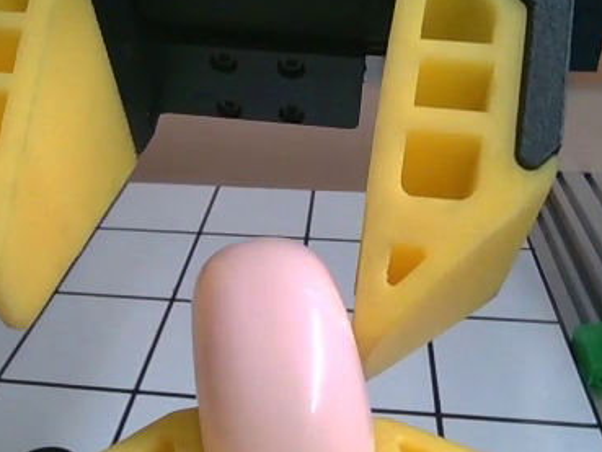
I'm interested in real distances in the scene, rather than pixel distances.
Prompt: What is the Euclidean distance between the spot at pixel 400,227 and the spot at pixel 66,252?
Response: 0.059 m

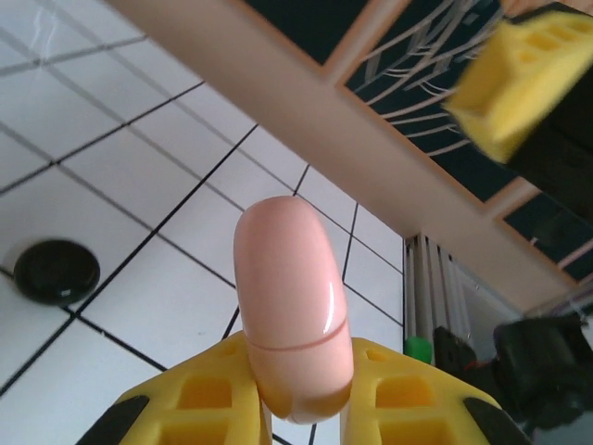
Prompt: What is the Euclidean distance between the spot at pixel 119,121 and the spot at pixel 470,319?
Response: 0.566 m

